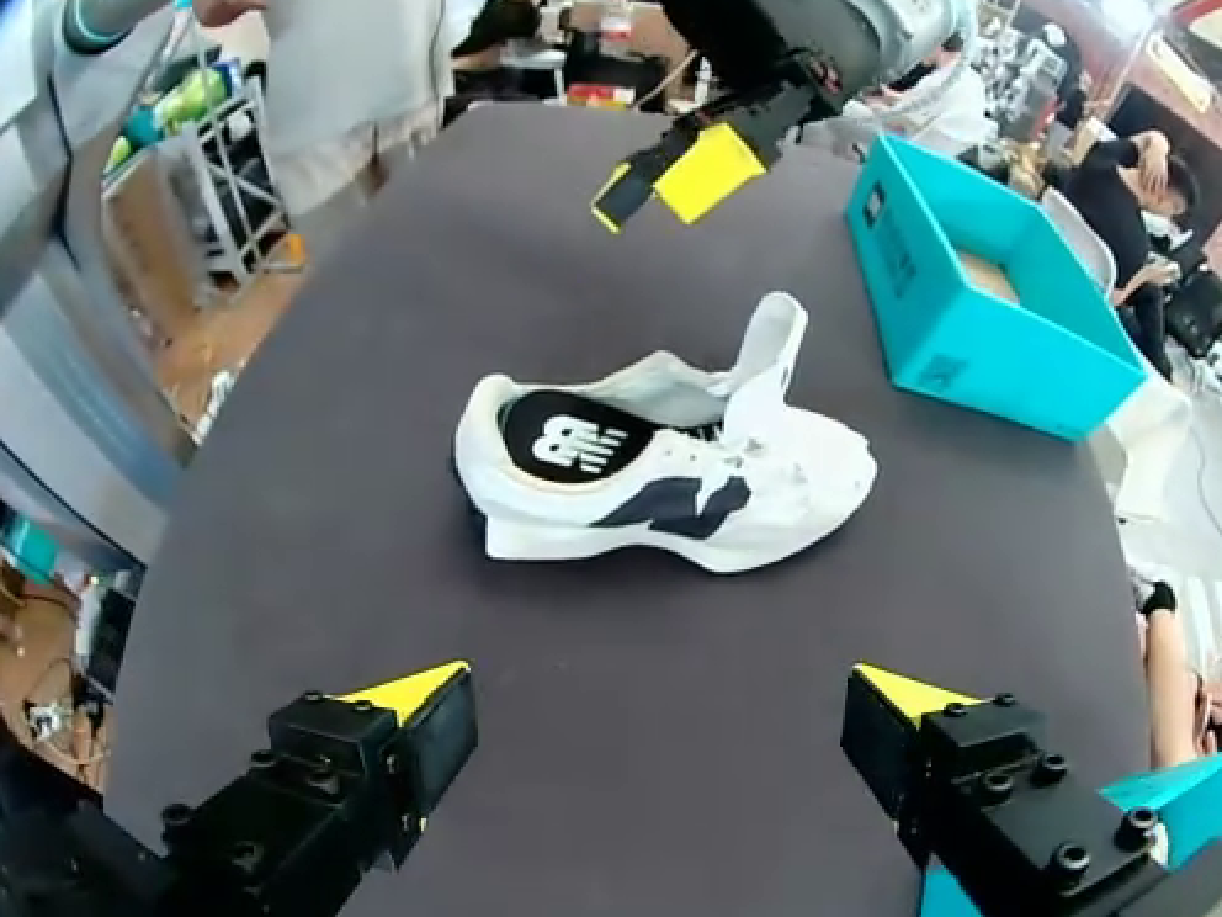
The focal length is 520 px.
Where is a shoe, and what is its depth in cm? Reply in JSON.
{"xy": [663, 459], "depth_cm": 27.2}
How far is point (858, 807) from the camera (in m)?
0.28
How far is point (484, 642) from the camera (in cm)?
30.9
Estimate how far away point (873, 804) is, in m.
0.28
